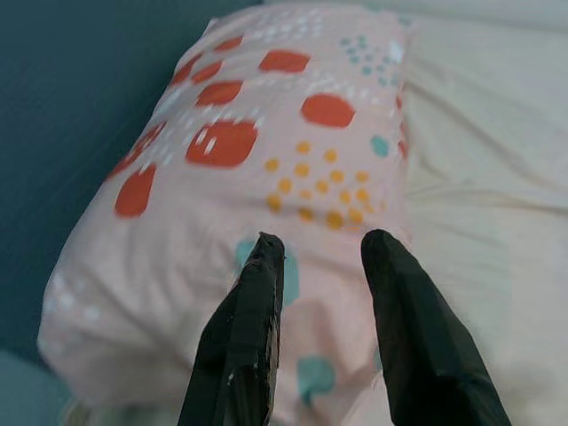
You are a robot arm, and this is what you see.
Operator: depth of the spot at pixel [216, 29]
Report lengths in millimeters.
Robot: The spot at pixel [216, 29] appears at a camera distance of 567 mm.
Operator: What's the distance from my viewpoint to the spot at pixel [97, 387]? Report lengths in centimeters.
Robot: The camera is separated from the spot at pixel [97, 387] by 38.1 cm.
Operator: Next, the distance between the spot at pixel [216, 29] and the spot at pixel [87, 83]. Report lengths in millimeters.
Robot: As the crow flies, the spot at pixel [216, 29] to the spot at pixel [87, 83] is 216 mm.
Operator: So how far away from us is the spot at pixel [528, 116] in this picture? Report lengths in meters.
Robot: The estimated depth of the spot at pixel [528, 116] from the camera is 0.590 m.
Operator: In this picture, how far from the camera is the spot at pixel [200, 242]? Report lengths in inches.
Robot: The camera is separated from the spot at pixel [200, 242] by 12.0 in.
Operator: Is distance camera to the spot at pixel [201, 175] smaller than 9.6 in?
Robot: no
